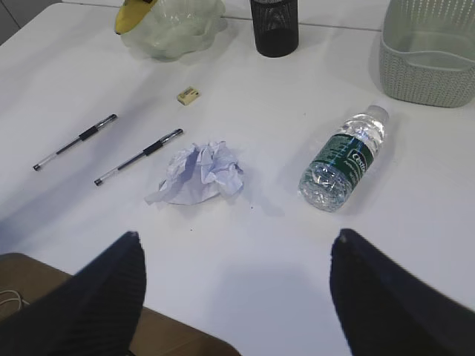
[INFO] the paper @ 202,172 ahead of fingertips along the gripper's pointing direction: 29.3 cm
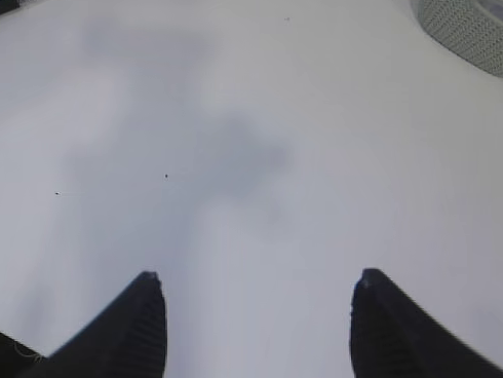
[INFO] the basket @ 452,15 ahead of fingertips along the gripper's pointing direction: 34.1 cm
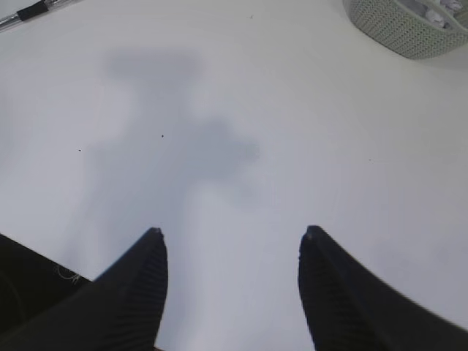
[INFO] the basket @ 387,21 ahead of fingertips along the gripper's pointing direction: 32.8 cm
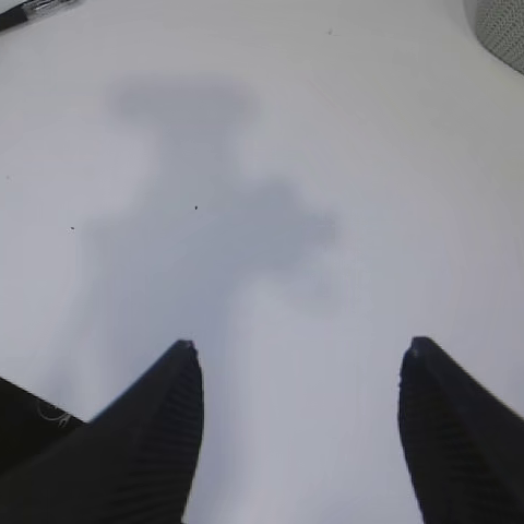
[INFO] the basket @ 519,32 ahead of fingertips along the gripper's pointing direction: 33.3 cm
